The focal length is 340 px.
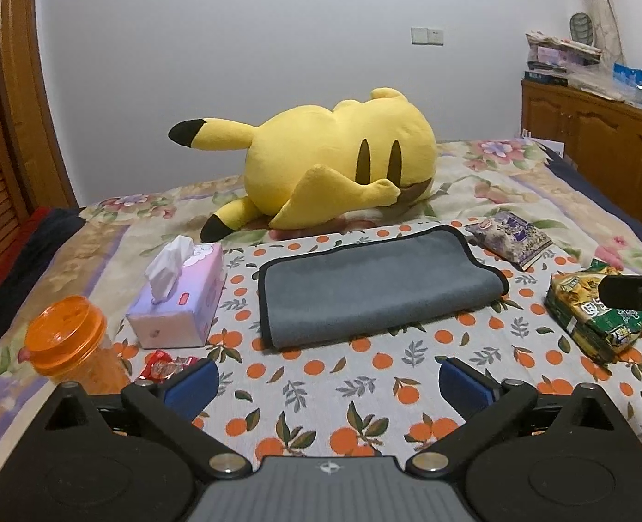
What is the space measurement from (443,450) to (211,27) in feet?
5.778

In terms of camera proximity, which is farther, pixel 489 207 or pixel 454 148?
pixel 454 148

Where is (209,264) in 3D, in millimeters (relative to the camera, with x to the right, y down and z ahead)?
(-145, 4, 433)

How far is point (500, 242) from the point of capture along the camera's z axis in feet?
1.564

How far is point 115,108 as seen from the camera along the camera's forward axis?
4.574ft

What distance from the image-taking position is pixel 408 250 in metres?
0.497

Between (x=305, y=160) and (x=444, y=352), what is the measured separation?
1.334 ft

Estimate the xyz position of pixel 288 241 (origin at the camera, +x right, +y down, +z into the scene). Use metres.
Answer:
(-0.054, -0.033, 0.582)

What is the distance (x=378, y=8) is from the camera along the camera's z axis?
4.345 feet

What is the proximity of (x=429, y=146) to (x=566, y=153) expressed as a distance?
1309mm

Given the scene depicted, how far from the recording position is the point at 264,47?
4.527ft

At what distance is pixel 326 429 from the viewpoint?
277 mm

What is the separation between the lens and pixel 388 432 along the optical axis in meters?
0.266

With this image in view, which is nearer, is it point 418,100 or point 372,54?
point 372,54

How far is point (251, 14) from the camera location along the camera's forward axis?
128.4cm

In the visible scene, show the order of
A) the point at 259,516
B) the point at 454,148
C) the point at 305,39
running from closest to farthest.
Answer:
the point at 259,516, the point at 454,148, the point at 305,39

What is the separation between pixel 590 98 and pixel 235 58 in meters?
1.653

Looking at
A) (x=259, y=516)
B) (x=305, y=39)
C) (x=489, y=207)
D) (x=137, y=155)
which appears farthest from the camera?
(x=137, y=155)

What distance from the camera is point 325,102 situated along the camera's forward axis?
5.129ft

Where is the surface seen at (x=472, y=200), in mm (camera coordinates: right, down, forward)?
(331, -137, 699)

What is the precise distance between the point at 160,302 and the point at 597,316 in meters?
0.502

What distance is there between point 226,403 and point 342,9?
169.0cm

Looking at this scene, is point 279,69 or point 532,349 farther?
point 279,69
